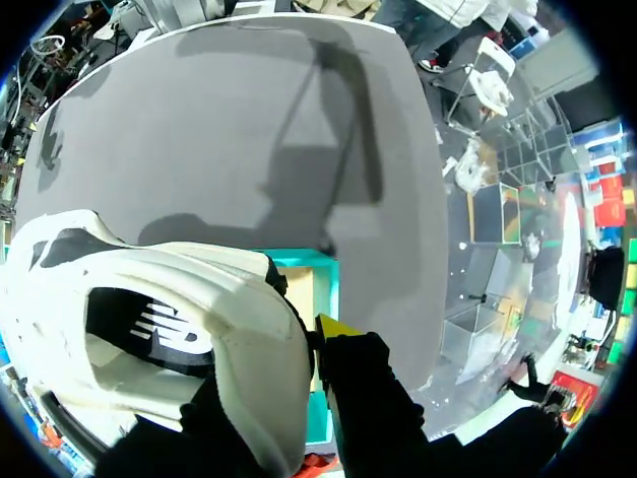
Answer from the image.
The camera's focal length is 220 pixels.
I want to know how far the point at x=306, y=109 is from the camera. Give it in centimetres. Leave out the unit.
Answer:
34.7
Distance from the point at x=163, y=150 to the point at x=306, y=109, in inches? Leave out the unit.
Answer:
11.3
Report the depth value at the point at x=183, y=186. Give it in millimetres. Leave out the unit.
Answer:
315
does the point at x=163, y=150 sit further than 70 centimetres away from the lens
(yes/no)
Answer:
no
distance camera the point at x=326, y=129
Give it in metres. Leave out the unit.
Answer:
0.353
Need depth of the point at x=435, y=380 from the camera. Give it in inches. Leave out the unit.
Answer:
50.5
